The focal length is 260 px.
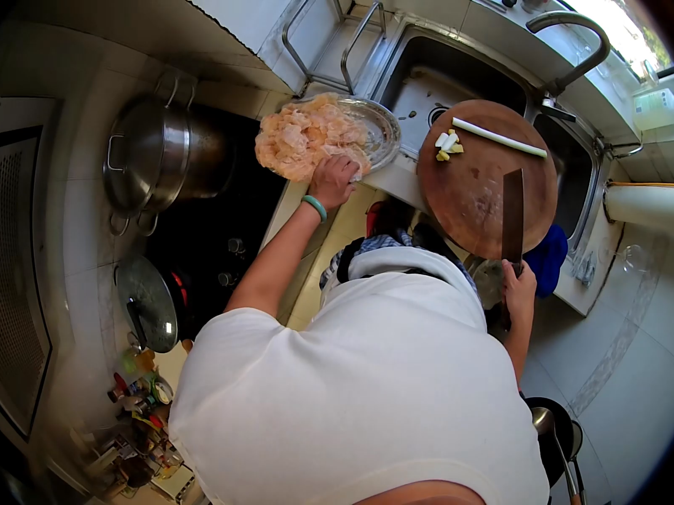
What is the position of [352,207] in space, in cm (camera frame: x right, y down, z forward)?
(8.6, -25.1, 143.2)

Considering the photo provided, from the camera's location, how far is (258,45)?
1.127 ft

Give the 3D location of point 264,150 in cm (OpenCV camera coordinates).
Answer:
(-17.4, -24.6, 57.5)

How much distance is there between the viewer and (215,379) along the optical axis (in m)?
0.16

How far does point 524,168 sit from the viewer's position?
0.47 m

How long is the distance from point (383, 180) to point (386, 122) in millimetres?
141

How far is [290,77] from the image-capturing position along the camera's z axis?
1.664 ft

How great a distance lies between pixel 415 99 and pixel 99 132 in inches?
39.05

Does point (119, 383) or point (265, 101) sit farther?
point (119, 383)

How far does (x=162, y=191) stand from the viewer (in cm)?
42.8

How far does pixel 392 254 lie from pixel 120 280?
2.749 feet

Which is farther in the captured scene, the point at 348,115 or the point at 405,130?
the point at 405,130

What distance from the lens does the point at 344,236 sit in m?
1.49

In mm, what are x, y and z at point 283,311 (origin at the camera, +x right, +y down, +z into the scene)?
(-316, 353, 1498)

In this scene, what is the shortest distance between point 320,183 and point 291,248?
0.15 m

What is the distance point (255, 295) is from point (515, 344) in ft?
1.41

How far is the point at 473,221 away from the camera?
50.0 centimetres

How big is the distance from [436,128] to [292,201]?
0.39m

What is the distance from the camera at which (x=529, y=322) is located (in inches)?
13.48

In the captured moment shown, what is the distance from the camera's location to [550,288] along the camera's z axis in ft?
1.72
